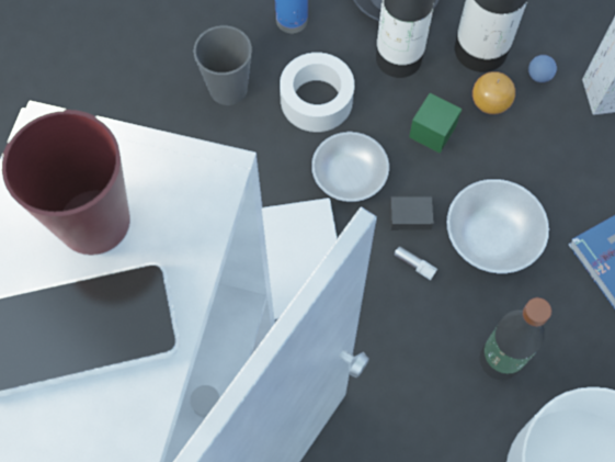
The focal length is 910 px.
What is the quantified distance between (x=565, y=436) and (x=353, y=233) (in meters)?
0.700

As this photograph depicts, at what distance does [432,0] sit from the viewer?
4.295 feet

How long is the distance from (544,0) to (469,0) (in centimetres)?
23.8

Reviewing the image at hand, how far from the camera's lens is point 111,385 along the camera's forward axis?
2.109ft

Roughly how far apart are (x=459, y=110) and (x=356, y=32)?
0.242 metres

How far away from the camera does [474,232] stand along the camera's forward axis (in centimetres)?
136.1

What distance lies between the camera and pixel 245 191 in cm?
70.9

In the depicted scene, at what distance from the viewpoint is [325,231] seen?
1.332 m

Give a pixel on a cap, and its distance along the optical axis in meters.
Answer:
[204,399], 0.927 meters

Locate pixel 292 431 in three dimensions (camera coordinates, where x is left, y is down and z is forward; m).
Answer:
(0.017, 0.217, 0.979)

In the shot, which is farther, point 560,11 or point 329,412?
point 560,11

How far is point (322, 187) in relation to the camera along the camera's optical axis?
4.475 feet

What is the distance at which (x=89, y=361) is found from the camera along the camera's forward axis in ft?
2.104

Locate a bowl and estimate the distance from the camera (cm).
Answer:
(350, 166), 140.4 cm

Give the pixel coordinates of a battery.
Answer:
(414, 262)

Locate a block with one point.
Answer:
[434,123]

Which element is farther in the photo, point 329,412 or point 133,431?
point 329,412

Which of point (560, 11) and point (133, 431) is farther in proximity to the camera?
point (560, 11)

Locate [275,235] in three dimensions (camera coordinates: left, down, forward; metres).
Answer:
(0.047, 0.006, 1.329)

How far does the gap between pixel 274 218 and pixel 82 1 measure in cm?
52.7

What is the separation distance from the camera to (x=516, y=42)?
149.7 cm
